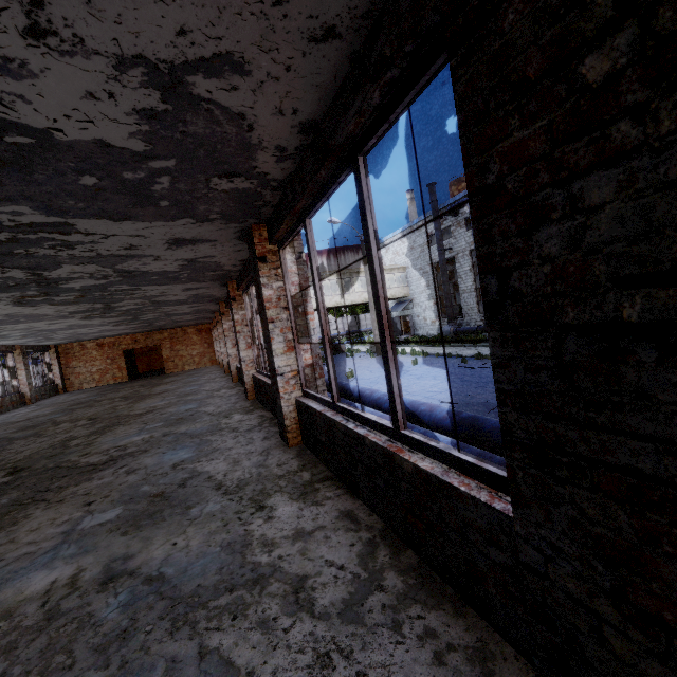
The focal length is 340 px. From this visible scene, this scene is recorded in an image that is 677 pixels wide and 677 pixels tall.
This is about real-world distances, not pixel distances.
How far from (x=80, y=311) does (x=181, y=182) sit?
30.2 feet

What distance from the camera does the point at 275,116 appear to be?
2453 millimetres

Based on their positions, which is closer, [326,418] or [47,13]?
[47,13]

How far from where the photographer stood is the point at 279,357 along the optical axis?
15.9 feet

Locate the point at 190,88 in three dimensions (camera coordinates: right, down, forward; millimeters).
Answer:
(-896, -1519, 2055)

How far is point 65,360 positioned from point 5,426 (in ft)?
44.3

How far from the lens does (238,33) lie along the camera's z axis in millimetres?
1736

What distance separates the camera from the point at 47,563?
294 centimetres

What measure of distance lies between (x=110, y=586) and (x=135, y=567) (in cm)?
20

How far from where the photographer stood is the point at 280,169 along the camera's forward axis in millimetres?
3264

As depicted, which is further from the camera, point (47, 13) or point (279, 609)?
point (279, 609)

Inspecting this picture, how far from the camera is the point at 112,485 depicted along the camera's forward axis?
4.53 meters

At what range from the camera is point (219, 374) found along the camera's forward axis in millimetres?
17406

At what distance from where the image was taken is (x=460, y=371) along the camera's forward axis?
567 inches

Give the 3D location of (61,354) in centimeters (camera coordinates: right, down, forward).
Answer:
(-1846, 109, 2259)

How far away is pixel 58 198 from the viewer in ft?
10.3

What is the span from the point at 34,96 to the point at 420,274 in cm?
3285

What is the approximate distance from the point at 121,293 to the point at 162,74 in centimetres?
764

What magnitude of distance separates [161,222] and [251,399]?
580cm

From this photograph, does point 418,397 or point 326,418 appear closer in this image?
point 326,418

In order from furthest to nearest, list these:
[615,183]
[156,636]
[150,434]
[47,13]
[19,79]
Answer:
[150,434] → [156,636] → [19,79] → [47,13] → [615,183]

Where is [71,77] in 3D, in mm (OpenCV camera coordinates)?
(-1453, -1419, 1842)

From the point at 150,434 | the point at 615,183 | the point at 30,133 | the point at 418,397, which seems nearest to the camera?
the point at 615,183
